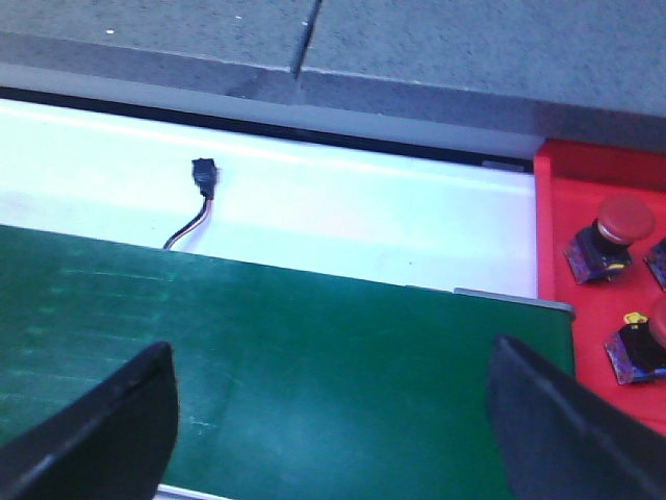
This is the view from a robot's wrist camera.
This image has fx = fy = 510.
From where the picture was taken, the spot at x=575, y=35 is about 43.8 cm away.
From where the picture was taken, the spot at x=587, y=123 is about 41.0 cm away.
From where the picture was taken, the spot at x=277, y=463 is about 28.9 cm away.
